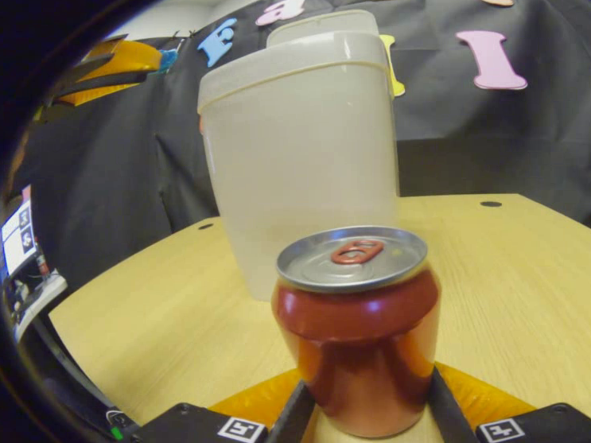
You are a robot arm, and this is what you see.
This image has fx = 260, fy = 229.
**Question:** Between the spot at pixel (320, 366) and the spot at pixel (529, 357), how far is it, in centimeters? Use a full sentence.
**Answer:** The Euclidean distance from the spot at pixel (529, 357) to the spot at pixel (320, 366) measures 16.2 cm.

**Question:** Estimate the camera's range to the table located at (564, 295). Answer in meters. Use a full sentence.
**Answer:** The table located at (564, 295) is at a depth of 0.131 m.

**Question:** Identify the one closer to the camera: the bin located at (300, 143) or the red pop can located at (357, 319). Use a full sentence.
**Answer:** Out of the bin located at (300, 143) and the red pop can located at (357, 319), closest to the camera is the red pop can.

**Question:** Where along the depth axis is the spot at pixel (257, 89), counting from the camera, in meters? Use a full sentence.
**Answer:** The spot at pixel (257, 89) lies at roughly 0.213 m from the camera.

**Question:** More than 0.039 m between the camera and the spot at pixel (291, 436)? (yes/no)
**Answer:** Yes.

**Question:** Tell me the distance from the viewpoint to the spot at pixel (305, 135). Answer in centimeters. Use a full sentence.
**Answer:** The range from the camera to the spot at pixel (305, 135) is 21.2 cm.

